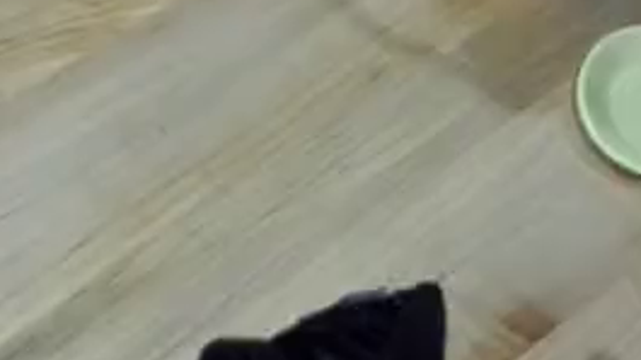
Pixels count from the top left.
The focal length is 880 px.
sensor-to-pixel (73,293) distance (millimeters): 387
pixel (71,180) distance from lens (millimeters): 403
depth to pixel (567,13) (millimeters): 437
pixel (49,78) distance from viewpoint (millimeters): 418
